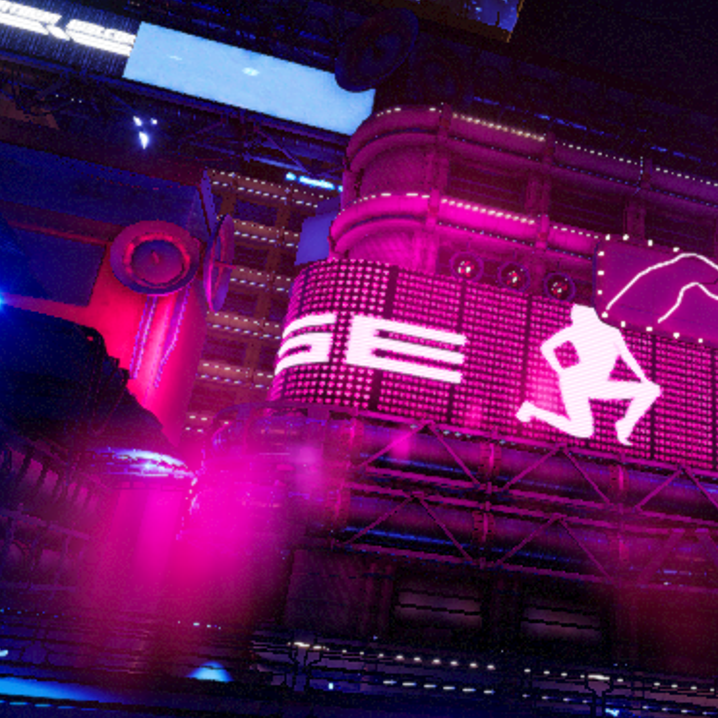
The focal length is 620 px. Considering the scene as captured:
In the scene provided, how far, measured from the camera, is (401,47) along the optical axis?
32.3m

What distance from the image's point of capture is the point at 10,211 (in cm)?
3518

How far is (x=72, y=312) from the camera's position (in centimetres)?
3326

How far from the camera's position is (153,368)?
107 ft

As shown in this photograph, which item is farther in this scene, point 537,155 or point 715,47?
point 715,47

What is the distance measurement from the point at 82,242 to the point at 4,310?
24362mm

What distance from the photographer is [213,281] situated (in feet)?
120

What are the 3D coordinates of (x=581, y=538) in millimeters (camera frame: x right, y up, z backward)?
(7840, -6334, -20348)

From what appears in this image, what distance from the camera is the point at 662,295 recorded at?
26.2 meters

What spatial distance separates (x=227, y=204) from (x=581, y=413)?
150 feet

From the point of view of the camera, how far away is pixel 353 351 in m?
24.0

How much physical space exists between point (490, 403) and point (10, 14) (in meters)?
32.7

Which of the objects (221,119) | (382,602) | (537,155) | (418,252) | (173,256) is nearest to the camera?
(382,602)

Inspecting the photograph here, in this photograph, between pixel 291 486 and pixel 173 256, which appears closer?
pixel 291 486

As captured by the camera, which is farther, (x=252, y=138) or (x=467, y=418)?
(x=252, y=138)

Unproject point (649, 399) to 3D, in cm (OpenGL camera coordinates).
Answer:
(1211, -170, -2433)

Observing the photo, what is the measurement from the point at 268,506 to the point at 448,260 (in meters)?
13.9

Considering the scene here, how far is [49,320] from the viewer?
12.4 m

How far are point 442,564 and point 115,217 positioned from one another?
25.9 m

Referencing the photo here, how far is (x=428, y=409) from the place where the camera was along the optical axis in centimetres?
2332

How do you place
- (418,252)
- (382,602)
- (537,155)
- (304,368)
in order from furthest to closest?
(537,155) > (418,252) > (304,368) > (382,602)

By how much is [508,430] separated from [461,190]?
12284mm

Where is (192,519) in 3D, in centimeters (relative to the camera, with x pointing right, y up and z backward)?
(-623, -627, -2429)
